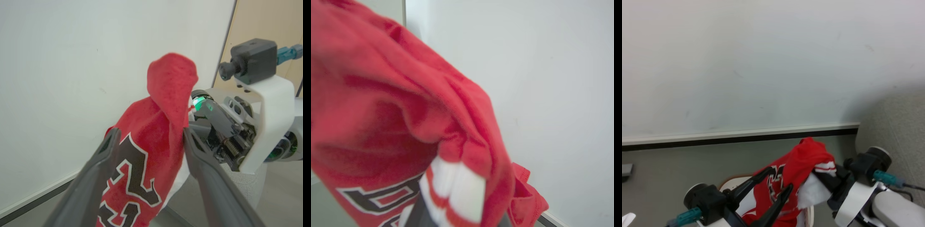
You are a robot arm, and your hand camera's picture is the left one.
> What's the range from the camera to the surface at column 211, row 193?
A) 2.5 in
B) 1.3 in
A)
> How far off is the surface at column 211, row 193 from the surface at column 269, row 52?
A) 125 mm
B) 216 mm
A)
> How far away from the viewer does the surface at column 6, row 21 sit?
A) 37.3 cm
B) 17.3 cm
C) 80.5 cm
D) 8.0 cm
A)
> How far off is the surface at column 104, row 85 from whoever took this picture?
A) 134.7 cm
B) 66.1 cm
B)
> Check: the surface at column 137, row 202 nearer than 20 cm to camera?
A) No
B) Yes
B)
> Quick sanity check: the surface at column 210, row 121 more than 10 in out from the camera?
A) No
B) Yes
A)
